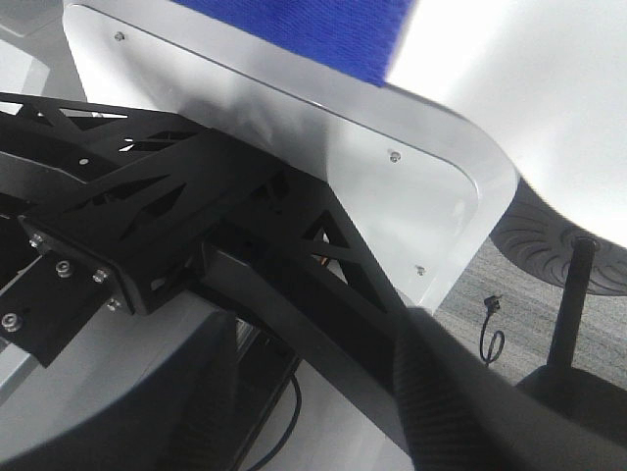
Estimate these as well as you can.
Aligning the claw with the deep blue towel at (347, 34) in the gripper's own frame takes 1cm to the right and 7cm up.
